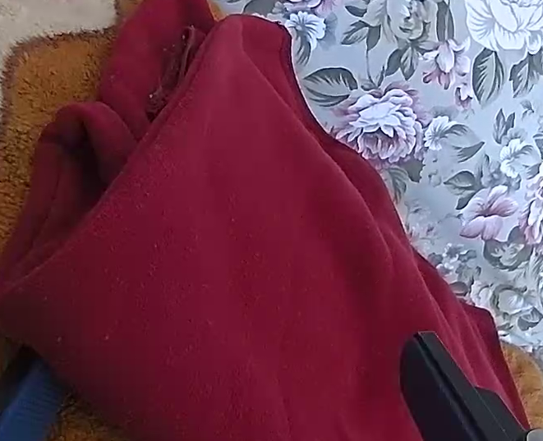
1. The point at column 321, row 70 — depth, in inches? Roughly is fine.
16 in
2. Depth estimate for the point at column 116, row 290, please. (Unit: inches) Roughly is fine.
4 in
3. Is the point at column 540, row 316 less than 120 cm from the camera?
Yep
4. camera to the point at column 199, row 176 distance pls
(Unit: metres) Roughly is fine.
0.15 m
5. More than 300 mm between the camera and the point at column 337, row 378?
Nope
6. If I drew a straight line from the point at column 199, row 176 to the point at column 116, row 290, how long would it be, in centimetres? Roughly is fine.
5 cm
